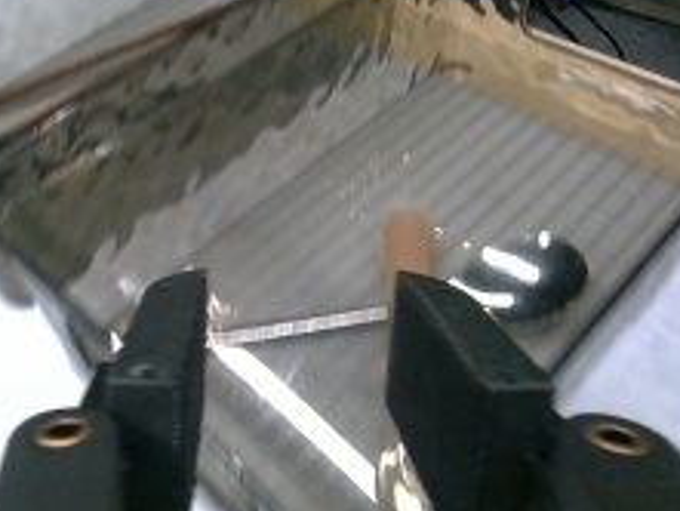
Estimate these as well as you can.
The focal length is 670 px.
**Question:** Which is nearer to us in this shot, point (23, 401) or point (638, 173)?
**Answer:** point (23, 401)

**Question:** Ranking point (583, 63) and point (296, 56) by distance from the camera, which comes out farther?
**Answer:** point (583, 63)

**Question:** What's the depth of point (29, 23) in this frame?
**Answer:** roughly 36.2 centimeters

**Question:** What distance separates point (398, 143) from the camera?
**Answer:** roughly 33.2 centimeters

